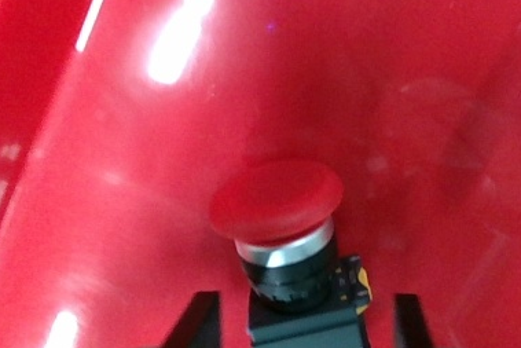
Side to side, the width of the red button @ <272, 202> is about 4.1 cm.
